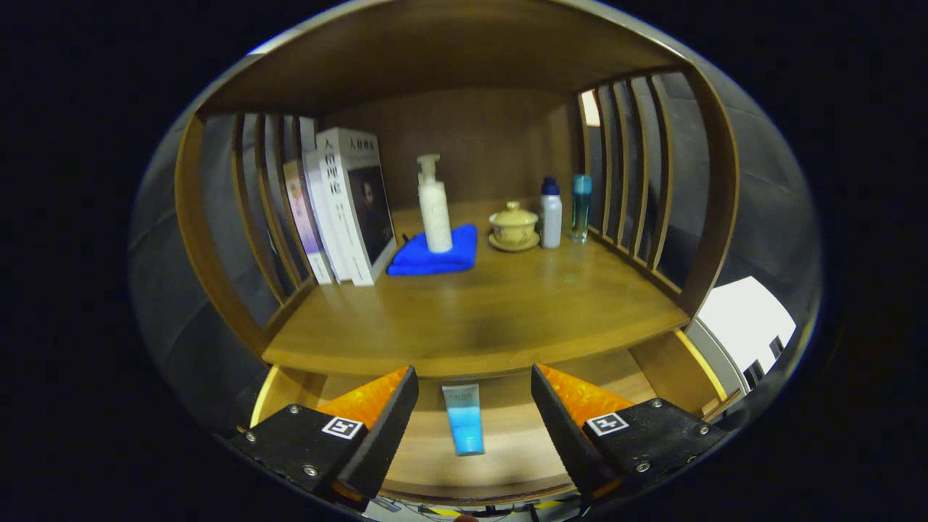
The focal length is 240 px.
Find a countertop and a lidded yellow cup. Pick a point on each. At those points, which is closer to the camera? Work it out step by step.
Countertop: pixel (478, 319), depth ~ 25.5 cm
Lidded yellow cup: pixel (513, 226), depth ~ 37.1 cm
Depths: 25.5 < 37.1
Answer: countertop
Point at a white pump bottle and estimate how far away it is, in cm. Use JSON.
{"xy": [433, 206], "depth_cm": 36.0}
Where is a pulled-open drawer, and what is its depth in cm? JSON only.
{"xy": [507, 442], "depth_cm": 20.1}
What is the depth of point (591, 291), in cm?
27.7
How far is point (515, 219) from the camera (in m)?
0.374
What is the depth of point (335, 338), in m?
0.237
